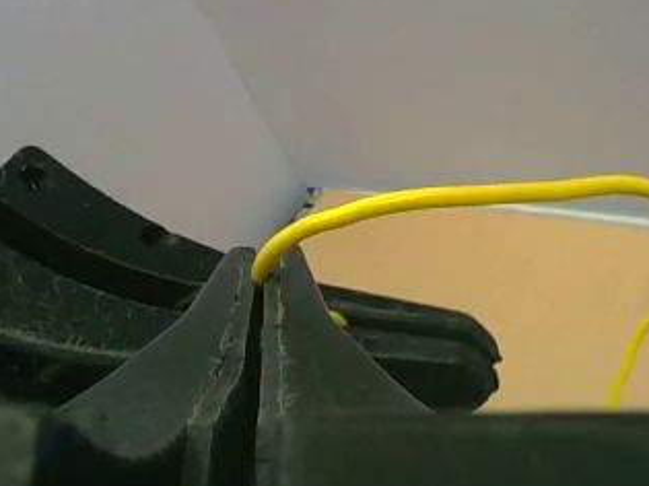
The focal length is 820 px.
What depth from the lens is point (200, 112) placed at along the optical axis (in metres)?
0.877

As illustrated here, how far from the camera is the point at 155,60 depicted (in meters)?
0.826

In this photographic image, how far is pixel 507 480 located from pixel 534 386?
2.139 ft

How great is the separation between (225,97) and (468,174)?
0.283m

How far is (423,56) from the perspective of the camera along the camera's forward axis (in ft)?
2.415

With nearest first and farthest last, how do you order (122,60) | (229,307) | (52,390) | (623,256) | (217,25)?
(229,307), (52,390), (623,256), (122,60), (217,25)

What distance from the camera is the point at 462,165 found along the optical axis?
2.689 ft

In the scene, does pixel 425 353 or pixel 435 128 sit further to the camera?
pixel 435 128

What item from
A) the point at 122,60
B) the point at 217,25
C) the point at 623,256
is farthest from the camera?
the point at 217,25

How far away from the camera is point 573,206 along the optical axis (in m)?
0.772

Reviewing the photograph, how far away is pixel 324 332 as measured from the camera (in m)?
0.103

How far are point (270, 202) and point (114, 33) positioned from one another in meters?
0.287

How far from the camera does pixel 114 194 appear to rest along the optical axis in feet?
2.660

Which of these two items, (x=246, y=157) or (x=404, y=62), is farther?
(x=246, y=157)

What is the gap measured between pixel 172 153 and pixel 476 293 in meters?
0.347

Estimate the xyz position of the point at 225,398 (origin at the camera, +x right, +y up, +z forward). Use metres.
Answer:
(-0.010, -0.015, 0.082)

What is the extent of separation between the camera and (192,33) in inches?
33.67

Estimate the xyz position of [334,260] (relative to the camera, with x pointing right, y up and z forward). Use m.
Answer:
(0.010, -0.017, 0.866)

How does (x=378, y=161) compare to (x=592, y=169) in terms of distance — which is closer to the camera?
(x=592, y=169)

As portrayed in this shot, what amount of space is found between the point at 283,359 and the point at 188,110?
0.801m

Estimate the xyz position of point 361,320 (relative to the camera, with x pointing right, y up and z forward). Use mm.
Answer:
(8, -16, 180)

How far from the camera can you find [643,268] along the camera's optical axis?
69.4 centimetres

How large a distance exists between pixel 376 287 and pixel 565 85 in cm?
26.9
